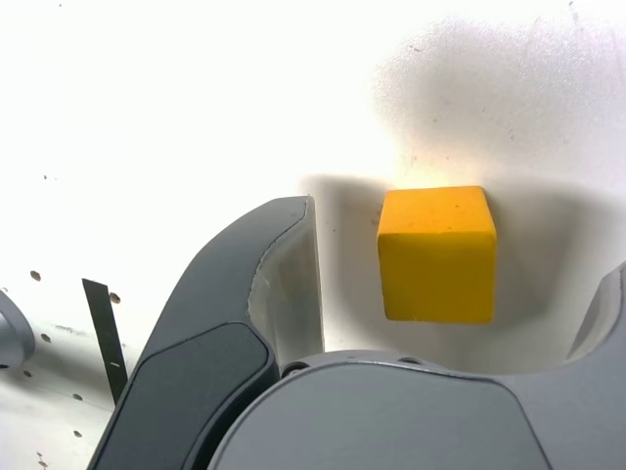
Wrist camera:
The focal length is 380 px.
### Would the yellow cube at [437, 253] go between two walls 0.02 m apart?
no

